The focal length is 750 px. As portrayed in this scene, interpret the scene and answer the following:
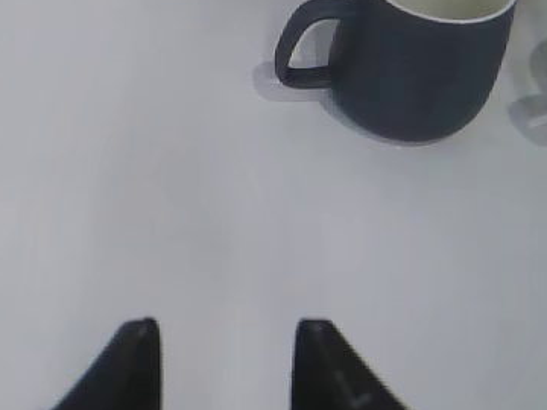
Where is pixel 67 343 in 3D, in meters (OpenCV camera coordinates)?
(-0.086, 0.058, 0.309)

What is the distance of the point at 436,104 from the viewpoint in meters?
0.38

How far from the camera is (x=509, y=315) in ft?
1.14

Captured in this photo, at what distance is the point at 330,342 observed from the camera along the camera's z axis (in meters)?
0.11

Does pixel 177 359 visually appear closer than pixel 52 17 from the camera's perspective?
Yes

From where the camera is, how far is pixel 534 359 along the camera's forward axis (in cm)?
33.4

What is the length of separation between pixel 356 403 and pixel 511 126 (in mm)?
368

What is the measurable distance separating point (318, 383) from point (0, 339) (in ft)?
0.80

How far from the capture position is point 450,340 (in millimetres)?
335

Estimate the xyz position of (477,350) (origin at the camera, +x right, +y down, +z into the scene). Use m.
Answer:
(0.087, 0.062, 0.334)

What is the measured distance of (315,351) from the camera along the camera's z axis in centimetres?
10.6

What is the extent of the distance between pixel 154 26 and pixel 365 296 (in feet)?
0.72

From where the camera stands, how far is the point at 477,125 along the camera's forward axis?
430 millimetres

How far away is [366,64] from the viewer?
38.7cm

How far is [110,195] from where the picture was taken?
1.194ft

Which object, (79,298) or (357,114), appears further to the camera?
(357,114)

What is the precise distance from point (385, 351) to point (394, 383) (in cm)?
1.4

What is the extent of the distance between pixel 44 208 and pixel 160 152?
6.8cm

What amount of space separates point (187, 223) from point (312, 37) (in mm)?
167

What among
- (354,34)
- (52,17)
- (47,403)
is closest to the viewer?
(47,403)

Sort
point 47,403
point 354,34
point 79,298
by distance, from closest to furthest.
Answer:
1. point 47,403
2. point 79,298
3. point 354,34

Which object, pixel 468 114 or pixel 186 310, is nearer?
pixel 186 310

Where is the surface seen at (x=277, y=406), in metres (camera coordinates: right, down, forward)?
(0.001, 0.080, 0.304)
